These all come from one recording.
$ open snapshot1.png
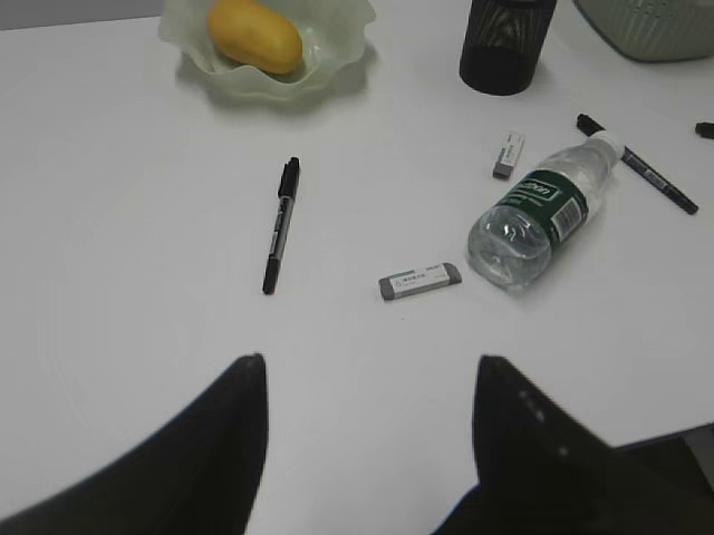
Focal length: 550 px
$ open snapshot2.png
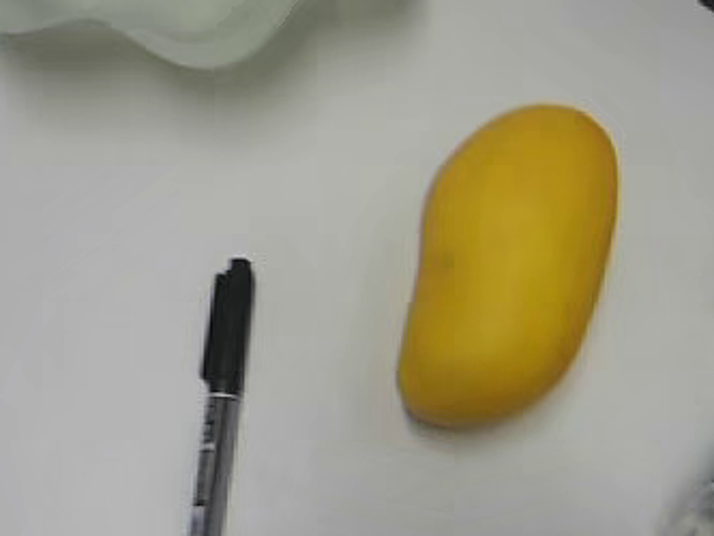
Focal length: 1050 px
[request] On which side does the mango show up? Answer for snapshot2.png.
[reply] Right
